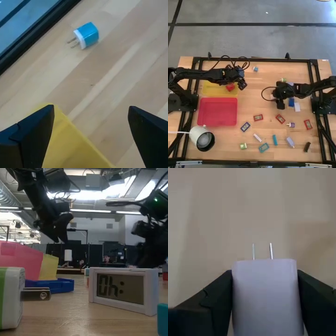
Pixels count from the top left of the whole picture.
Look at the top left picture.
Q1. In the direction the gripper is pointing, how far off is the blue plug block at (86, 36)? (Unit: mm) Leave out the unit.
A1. 159

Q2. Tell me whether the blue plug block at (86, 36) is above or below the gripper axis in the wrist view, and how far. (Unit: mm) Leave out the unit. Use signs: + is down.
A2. -47

